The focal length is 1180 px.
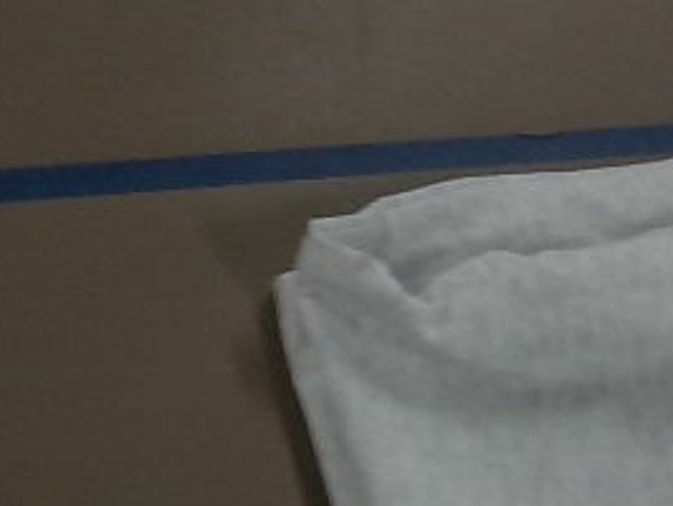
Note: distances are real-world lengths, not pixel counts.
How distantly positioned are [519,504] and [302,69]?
0.473ft

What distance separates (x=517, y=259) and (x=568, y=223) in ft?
0.072

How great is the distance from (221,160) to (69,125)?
0.148 ft

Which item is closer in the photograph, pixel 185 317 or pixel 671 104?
pixel 185 317

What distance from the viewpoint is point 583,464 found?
0.351m

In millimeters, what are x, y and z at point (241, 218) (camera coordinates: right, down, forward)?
(-27, -10, 343)

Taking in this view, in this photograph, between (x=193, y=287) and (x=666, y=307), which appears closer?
(x=193, y=287)

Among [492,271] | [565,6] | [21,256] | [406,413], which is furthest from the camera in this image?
[565,6]

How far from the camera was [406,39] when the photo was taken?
0.383 m

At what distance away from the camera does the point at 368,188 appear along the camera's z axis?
0.360m

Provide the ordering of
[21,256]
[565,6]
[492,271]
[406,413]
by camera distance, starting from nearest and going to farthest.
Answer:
[21,256]
[406,413]
[492,271]
[565,6]

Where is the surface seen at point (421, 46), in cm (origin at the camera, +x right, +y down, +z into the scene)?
(2.5, -6.4, 38.5)

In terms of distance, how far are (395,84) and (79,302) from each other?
4.85 inches

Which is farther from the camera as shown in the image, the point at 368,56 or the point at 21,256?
the point at 368,56

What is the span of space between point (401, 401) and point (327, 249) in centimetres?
4.9

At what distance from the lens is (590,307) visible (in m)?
0.371

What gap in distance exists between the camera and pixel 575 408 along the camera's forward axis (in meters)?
0.357

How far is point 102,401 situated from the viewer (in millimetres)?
311

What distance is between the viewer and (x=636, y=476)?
1.166 ft

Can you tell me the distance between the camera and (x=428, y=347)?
34.8 cm

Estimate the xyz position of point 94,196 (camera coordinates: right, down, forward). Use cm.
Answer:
(-6.8, -1.6, 33.0)

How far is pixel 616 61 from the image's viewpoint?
16.06 inches
